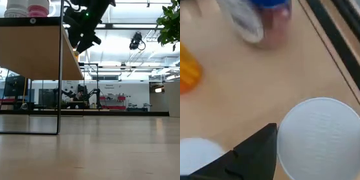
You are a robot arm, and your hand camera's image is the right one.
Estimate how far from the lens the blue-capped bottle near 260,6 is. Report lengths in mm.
Estimated at 143mm.
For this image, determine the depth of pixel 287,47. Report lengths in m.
Approximately 0.21m.
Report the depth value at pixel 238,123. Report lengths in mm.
That's 187mm.
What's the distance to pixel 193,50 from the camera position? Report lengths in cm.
Its depth is about 22cm.
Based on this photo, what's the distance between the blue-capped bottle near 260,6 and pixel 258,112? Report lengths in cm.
Estimated: 9cm.
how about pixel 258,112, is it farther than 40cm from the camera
nope
